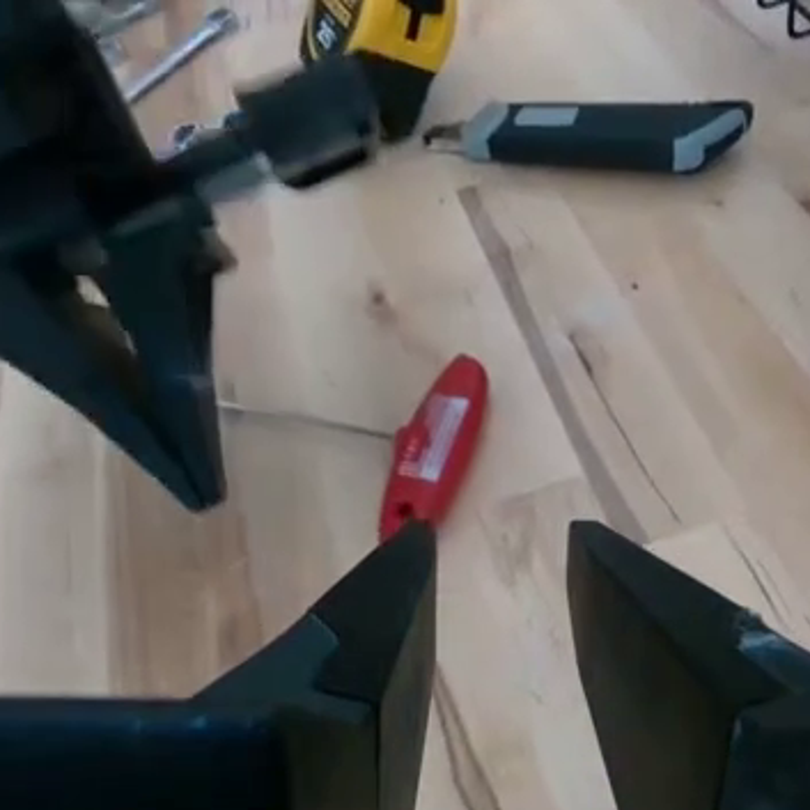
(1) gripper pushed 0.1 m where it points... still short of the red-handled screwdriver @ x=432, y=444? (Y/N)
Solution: Y.
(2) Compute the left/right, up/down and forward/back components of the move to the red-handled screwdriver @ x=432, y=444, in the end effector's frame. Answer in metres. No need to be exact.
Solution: Left: 0.01 m, down: 0.04 m, forward: 0.14 m.
